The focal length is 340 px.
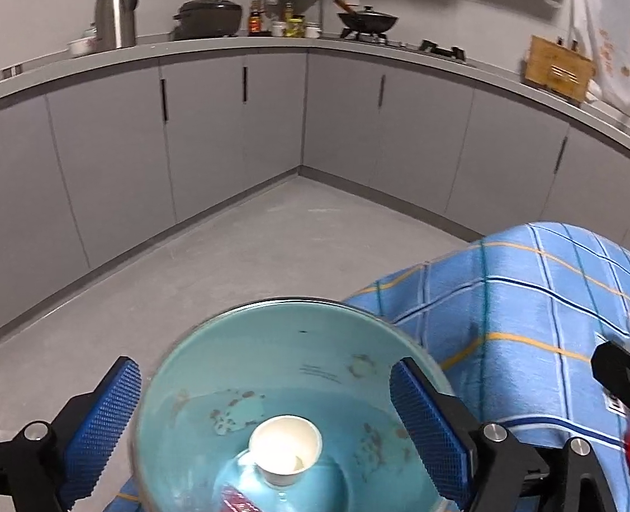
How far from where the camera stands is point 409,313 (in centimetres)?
38.5

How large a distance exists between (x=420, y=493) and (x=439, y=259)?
285 mm

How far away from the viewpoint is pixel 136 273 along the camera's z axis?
1152 mm

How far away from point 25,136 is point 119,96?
0.315 metres

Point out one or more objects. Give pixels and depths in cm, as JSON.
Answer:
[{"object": "teal bin", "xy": [320, 344], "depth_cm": 30.7}, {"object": "blue checked tablecloth", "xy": [532, 292], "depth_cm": 30.0}, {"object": "white paper cup", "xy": [284, 450], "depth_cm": 31.1}]

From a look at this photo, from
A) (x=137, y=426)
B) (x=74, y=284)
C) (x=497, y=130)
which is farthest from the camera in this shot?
(x=497, y=130)

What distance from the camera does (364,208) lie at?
1698 millimetres

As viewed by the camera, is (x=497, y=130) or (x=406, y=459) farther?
(x=497, y=130)

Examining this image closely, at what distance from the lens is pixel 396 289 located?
1.462ft

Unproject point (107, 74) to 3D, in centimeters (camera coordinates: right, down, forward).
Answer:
(-58.1, -54.4, 77.0)

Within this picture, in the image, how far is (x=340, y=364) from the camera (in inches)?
12.28

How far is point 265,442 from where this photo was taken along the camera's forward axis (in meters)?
0.314

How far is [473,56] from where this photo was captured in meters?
1.538

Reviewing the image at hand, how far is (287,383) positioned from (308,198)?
57.01 inches

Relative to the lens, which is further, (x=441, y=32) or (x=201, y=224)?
(x=441, y=32)

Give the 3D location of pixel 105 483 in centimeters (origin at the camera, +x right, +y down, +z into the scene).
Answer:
(-46.4, 53.2, 56.0)

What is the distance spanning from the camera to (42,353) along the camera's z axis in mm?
793

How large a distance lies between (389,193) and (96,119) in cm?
132.9
